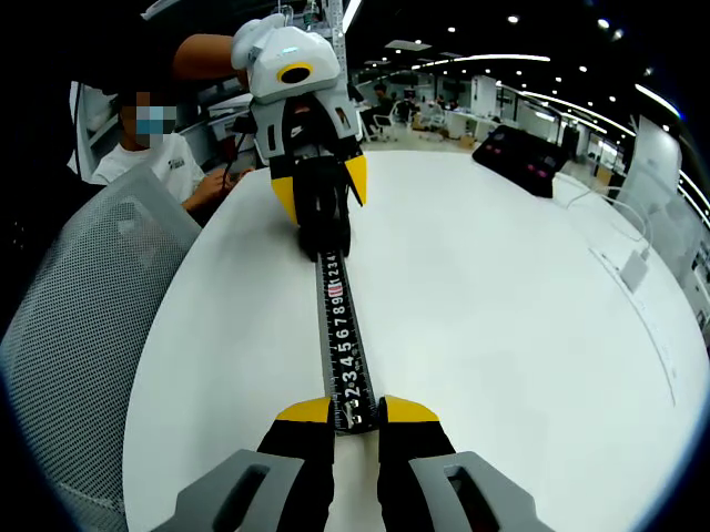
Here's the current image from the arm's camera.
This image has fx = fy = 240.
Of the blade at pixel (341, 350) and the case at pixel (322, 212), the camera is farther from the case.
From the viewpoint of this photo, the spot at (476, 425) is 108 millimetres away.
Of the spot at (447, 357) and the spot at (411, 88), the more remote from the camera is the spot at (411, 88).
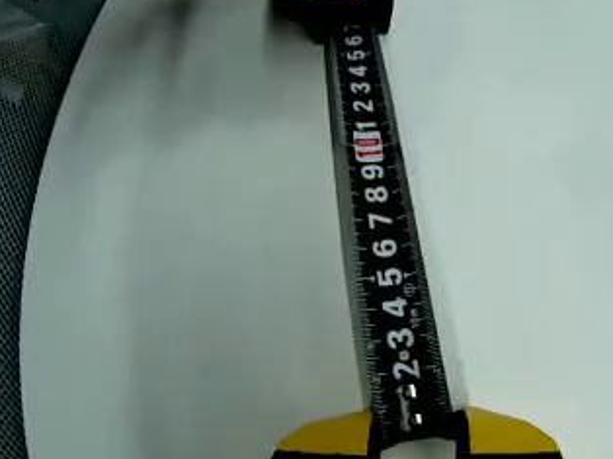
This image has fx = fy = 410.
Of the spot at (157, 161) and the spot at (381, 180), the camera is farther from the spot at (157, 161).
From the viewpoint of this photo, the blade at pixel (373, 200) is 130 millimetres away.
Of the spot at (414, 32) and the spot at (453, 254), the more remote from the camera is the spot at (414, 32).
